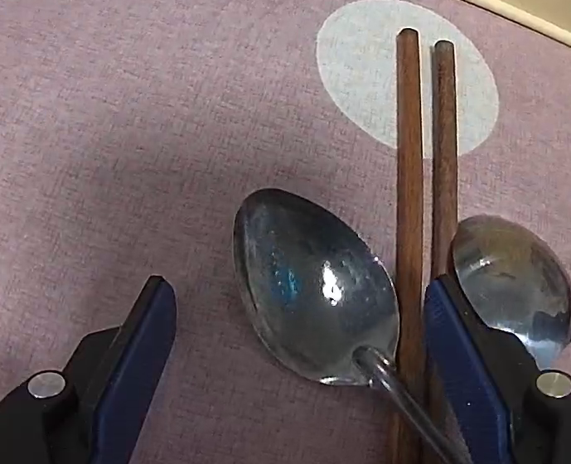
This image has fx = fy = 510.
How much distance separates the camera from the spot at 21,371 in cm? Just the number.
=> 11.6
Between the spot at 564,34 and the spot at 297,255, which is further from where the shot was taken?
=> spot at 564,34
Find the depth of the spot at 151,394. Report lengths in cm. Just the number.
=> 9.6
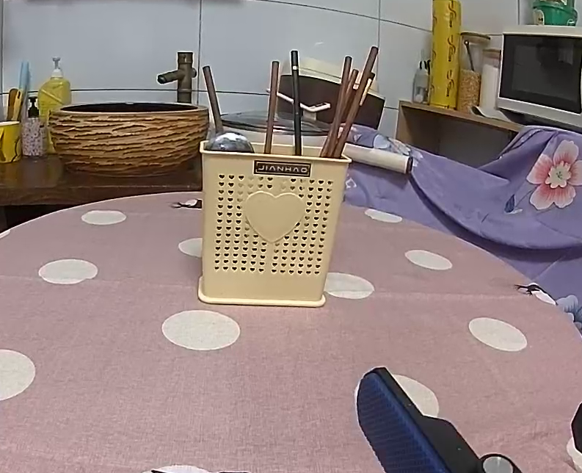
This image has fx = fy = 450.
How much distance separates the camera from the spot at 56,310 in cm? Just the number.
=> 39.2
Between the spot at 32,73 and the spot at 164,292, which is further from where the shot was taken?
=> spot at 32,73
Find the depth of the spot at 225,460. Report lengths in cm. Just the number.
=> 25.9
